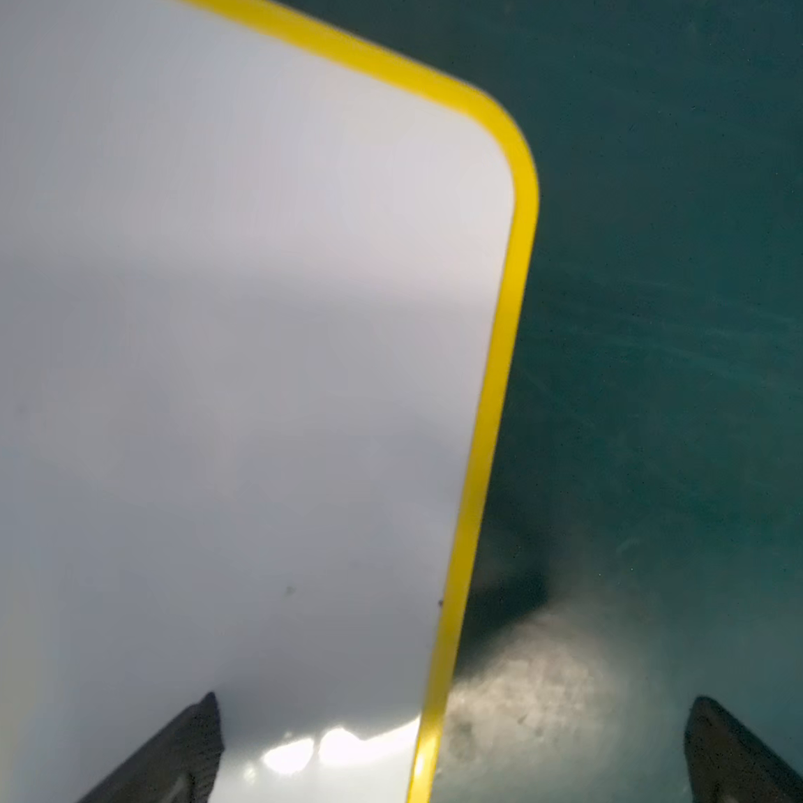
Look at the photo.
To be in line with the yellow-rimmed whiteboard seen at <152, 351>, the fingertips should slide 59 millimetres to the left.
In the pointing direction, the distance still to close between the jaws and the yellow-rimmed whiteboard seen at <152, 351> is 26 millimetres.
In the gripper's frame, the yellow-rimmed whiteboard seen at <152, 351> sits relative to its pointing line, up or down, at 60 millimetres up.
